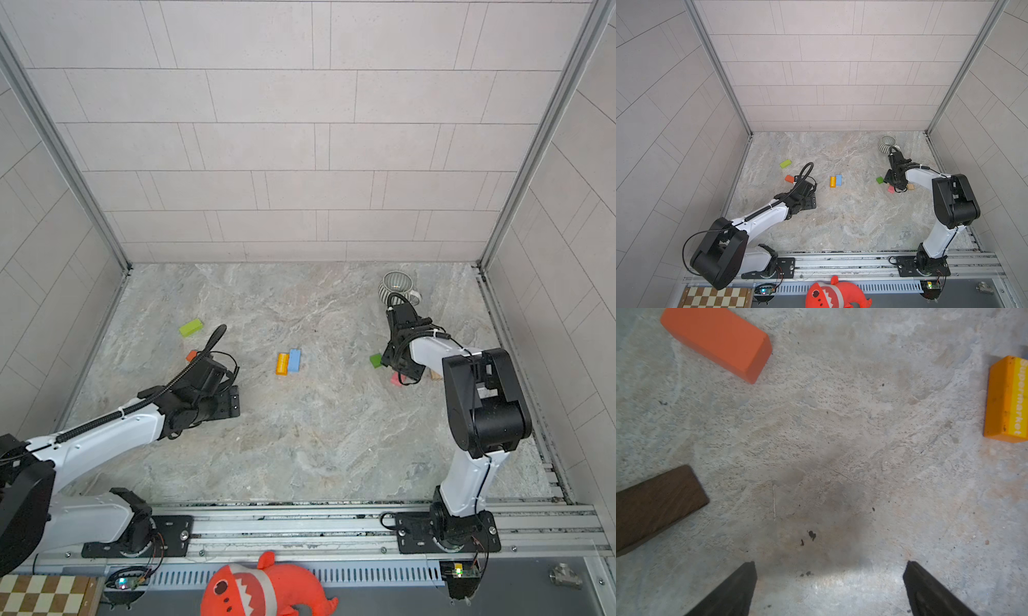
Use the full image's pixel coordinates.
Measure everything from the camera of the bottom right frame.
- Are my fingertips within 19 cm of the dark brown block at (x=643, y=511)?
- yes
